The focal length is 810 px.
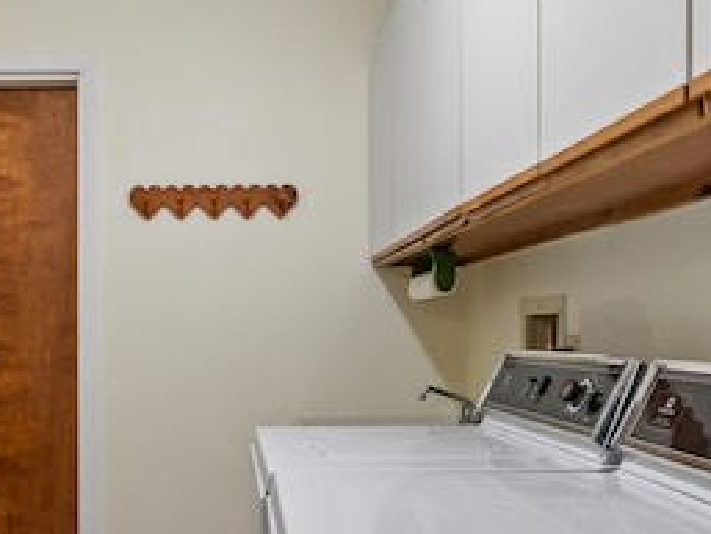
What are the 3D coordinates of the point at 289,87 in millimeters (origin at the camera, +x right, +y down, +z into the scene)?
(-248, -616, 2850)

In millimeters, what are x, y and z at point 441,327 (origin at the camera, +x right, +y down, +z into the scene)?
(278, 218, 2878)

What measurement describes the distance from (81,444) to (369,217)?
127 centimetres

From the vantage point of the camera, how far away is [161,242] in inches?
108

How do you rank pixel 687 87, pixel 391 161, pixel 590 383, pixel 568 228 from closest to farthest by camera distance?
pixel 687 87 < pixel 590 383 < pixel 568 228 < pixel 391 161

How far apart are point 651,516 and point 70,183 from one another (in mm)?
2317

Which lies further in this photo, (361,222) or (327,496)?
(361,222)

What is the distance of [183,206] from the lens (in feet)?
9.03

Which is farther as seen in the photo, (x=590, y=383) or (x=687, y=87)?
(x=590, y=383)

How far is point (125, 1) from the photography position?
2.78 metres

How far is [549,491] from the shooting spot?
1.13 m

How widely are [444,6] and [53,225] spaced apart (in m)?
1.59

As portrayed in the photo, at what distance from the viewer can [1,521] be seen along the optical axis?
266cm

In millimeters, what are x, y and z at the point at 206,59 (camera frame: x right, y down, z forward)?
(-531, -713, 2809)

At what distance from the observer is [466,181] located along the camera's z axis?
1.68 m

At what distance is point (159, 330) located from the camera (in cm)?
273

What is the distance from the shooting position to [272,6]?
2856 millimetres

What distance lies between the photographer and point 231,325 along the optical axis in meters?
2.77

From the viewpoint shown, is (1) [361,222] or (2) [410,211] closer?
(2) [410,211]

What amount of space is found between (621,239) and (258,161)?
4.55 feet

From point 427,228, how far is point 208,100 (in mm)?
1158

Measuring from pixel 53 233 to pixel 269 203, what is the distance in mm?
776

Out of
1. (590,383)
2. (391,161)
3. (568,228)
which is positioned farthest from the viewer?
(391,161)
